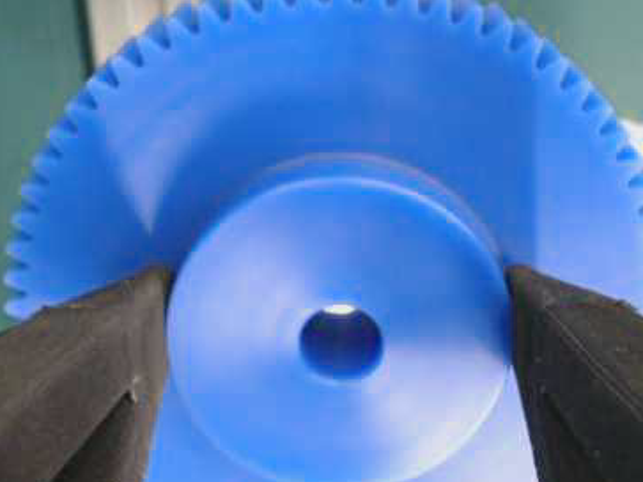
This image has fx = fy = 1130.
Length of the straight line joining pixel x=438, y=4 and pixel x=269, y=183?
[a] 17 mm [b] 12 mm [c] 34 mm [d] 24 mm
[c] 34 mm
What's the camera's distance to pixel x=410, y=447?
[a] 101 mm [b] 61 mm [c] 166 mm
[c] 166 mm
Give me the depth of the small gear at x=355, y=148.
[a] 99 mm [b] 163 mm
[b] 163 mm
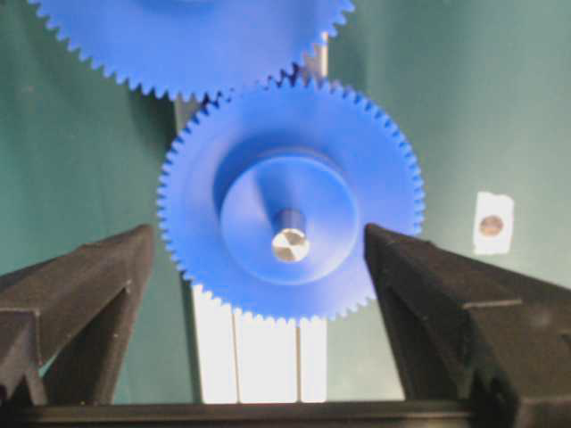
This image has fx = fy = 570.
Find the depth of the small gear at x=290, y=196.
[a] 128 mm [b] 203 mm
[b] 203 mm
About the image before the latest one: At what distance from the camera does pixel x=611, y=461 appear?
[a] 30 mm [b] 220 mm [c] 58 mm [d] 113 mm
[d] 113 mm
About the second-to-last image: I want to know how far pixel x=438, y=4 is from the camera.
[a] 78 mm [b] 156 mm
[b] 156 mm
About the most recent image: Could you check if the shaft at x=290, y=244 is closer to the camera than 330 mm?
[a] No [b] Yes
[b] Yes
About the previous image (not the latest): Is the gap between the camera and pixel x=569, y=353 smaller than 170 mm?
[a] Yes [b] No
[a] Yes
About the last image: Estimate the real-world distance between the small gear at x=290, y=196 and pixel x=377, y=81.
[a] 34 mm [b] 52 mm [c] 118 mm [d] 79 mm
[d] 79 mm
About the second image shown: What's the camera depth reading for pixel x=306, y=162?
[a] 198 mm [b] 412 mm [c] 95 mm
[a] 198 mm
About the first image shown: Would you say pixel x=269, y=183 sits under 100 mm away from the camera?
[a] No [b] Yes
[a] No
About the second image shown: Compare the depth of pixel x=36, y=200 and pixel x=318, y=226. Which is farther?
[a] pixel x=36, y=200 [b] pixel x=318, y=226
[a] pixel x=36, y=200
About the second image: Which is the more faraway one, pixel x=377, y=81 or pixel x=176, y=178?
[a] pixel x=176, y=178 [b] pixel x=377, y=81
[b] pixel x=377, y=81
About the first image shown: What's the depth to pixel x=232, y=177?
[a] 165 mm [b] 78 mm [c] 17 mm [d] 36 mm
[a] 165 mm
